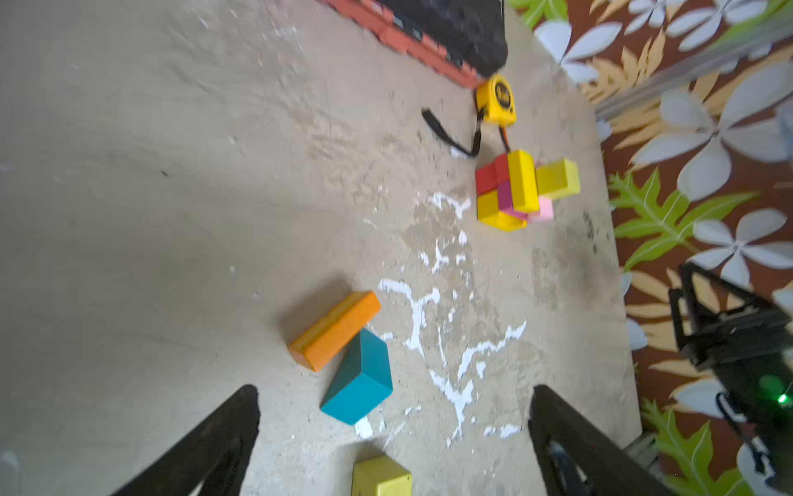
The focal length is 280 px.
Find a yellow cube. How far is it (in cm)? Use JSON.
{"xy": [381, 476], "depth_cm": 18.0}
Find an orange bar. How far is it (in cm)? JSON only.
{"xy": [335, 329], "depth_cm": 16.9}
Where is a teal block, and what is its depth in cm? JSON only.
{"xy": [361, 381], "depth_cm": 17.8}
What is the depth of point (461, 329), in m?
0.28
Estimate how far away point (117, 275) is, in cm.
13.6
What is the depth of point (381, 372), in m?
0.19
